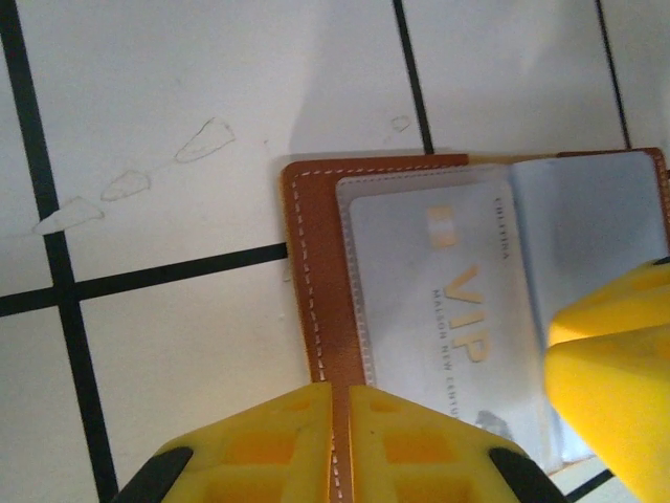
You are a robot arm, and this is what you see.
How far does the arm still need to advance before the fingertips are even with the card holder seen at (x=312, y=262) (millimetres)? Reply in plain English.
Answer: The remaining forward travel before the fingers are even with the card holder seen at (x=312, y=262) is 23 millimetres.
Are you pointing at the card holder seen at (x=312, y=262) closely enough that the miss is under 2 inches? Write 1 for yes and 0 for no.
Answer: 1
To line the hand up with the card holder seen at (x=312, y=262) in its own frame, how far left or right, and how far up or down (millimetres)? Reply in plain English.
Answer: Aligning the claw with the card holder seen at (x=312, y=262) in the end effector's frame takes 7 millimetres to the left and 24 millimetres up.
